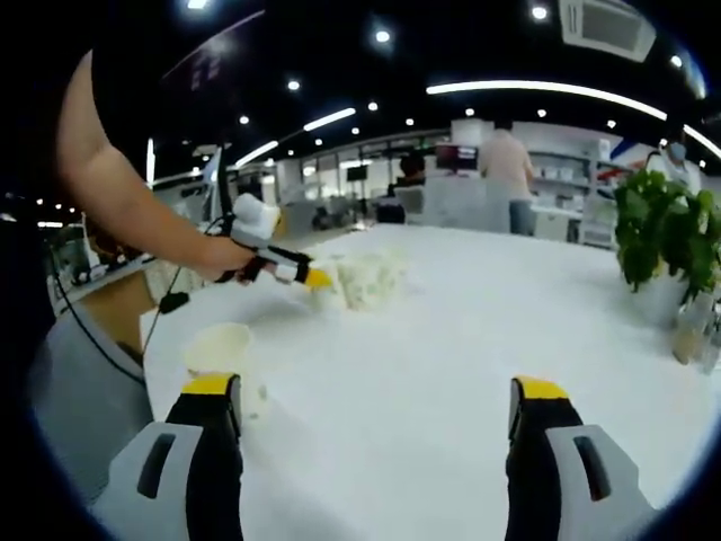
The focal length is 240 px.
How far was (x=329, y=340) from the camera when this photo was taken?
1.099 ft

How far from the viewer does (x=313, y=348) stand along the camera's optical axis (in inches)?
12.55

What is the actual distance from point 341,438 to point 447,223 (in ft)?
3.602

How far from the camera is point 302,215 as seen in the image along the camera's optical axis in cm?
545.0

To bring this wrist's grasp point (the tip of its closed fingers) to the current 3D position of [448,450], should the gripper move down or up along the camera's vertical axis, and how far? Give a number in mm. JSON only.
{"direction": "down", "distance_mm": 98}

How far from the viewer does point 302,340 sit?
338 mm

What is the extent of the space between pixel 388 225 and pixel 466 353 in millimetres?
1027

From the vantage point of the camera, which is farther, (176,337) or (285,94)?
(285,94)

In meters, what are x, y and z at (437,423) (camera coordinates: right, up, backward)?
(0.063, -0.142, -0.189)

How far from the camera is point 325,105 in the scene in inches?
144.79

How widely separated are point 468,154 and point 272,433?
3241 millimetres

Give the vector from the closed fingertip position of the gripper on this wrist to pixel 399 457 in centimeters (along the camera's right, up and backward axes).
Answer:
(1.3, -10.1, -3.2)

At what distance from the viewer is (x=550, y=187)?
3443 mm

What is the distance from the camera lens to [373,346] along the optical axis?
318mm

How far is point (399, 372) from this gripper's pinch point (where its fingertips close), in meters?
0.152

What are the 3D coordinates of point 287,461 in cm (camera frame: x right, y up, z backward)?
(-7.4, -16.6, -15.3)

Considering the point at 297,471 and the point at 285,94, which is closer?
the point at 297,471

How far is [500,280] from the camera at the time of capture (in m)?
0.490

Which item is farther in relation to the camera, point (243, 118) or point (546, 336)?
point (243, 118)

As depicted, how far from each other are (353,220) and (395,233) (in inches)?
201.95

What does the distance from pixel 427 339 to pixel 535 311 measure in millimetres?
214

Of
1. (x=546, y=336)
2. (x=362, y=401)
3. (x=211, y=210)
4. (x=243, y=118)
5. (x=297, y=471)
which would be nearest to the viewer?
(x=297, y=471)

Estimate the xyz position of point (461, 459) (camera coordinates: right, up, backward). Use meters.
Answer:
(0.076, -0.157, -0.146)

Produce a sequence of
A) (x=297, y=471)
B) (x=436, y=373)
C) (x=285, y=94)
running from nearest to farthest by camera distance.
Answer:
(x=297, y=471) < (x=436, y=373) < (x=285, y=94)

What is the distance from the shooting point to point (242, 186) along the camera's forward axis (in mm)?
5181

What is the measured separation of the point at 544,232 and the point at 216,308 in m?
2.852

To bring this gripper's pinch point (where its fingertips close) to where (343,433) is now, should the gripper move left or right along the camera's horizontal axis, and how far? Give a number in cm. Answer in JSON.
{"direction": "left", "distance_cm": 3.8}
